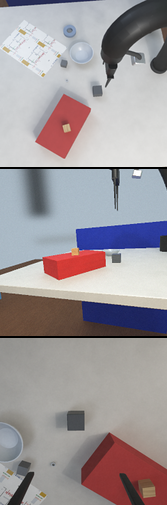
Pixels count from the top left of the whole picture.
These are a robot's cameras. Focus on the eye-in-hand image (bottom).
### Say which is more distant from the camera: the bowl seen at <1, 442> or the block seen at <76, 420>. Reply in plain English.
The bowl, it's more distant.

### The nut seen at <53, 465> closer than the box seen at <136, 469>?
no

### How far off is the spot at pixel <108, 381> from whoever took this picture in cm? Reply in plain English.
Looks like 37.5 centimetres.

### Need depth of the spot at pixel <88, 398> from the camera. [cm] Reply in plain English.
About 38.6 centimetres.

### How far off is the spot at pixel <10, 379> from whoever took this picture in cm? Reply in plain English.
The depth is 37.0 centimetres.

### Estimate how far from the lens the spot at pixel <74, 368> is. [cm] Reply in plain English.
Roughly 36.5 centimetres from the viewpoint.

